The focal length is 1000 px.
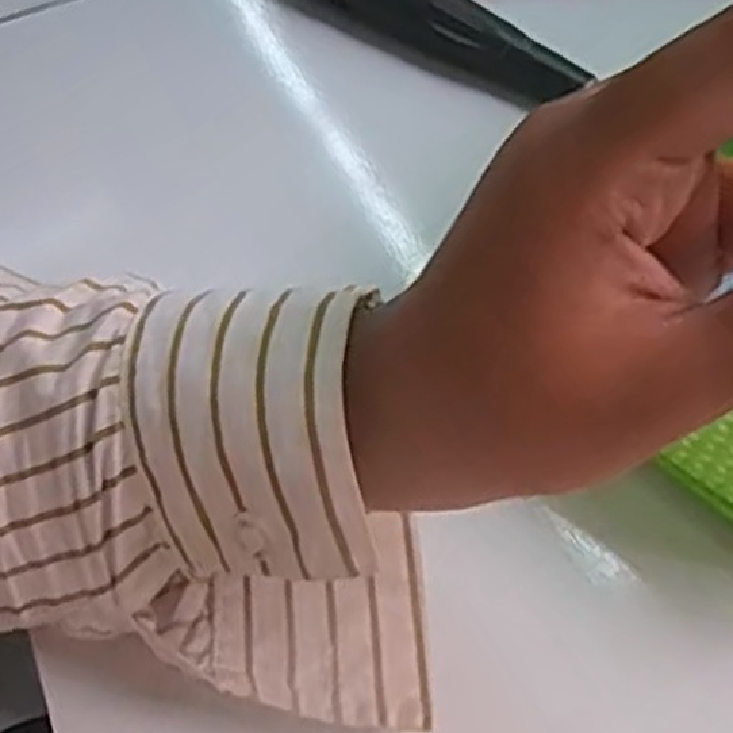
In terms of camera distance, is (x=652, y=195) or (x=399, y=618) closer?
(x=652, y=195)

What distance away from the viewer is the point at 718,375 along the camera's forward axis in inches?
7.32

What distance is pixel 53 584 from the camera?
0.257 metres

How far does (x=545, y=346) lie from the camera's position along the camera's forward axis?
0.612 ft

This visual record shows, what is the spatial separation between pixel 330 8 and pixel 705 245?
26.9 centimetres

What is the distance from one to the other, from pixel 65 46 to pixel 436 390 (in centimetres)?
34.8

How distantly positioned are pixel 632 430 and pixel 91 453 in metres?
0.121

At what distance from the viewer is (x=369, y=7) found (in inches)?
16.30

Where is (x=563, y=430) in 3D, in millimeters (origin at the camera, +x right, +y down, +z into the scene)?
(36, 11, 199)

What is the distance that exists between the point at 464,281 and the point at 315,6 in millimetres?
270

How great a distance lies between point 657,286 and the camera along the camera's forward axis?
19.0 cm

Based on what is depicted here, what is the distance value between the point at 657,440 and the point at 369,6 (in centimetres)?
27.4

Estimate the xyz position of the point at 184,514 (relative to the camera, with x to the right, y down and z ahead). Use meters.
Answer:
(-0.042, 0.034, 0.235)

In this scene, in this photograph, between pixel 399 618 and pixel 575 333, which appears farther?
pixel 399 618

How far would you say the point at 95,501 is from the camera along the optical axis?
24.1 centimetres

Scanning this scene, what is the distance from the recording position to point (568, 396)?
0.628 feet

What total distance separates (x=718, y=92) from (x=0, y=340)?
17.8 centimetres

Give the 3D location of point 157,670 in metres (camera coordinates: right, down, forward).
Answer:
(-0.058, 0.082, 0.282)

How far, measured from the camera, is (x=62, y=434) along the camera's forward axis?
0.239m

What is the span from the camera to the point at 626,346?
0.186 metres
